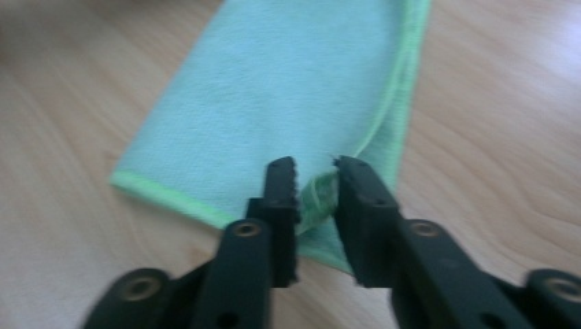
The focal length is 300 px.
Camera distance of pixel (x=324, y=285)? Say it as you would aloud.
thirteen centimetres
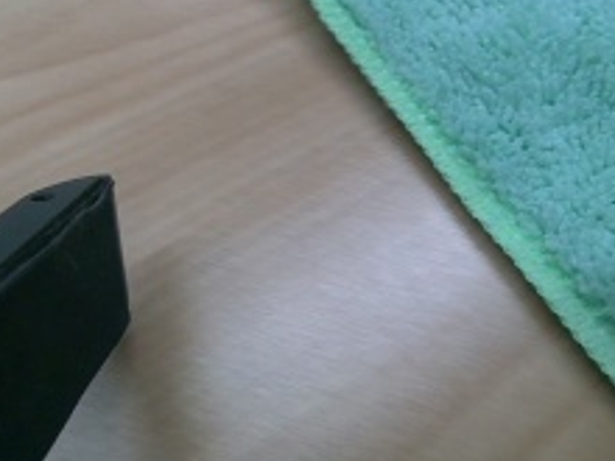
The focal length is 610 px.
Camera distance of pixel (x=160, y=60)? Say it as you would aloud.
thirteen centimetres
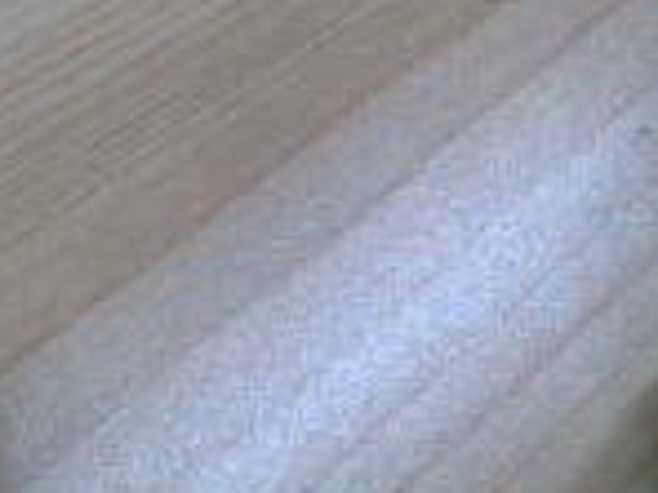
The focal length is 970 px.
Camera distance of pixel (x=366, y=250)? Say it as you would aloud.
eleven centimetres
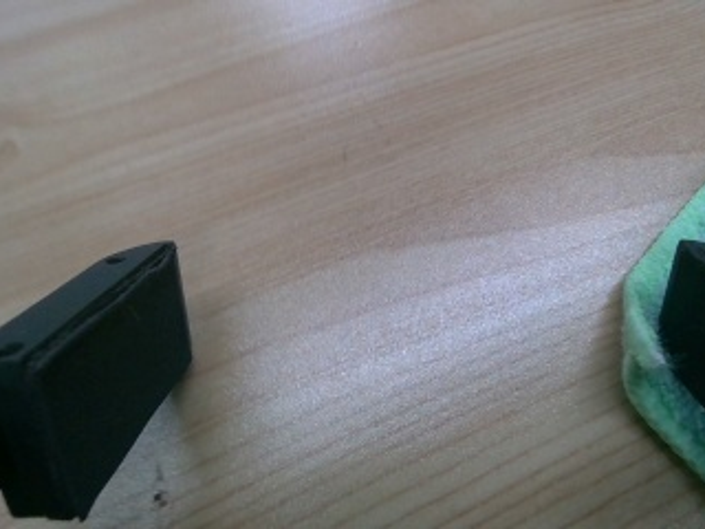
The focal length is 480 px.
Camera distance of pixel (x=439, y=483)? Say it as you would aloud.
nine centimetres
